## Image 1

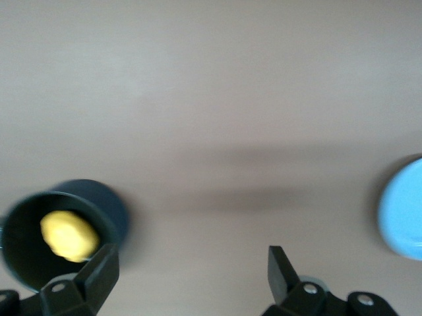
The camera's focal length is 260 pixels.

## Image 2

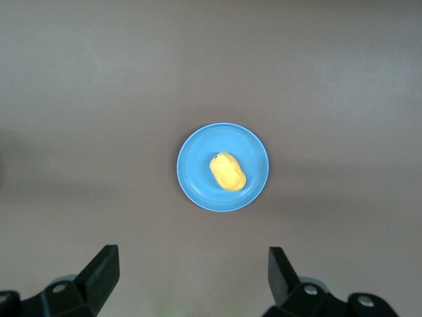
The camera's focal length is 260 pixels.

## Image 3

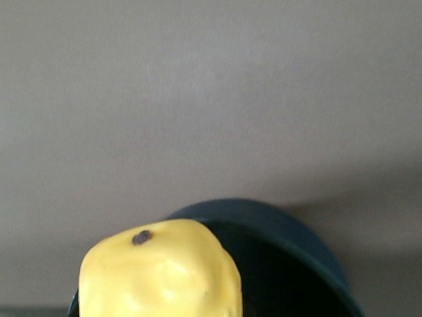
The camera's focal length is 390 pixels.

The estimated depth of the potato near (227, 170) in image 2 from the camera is 52.0 cm.
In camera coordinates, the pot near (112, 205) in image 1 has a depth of 39.7 cm.
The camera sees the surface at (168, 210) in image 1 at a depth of 44.0 cm.
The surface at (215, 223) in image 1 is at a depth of 44.7 cm.
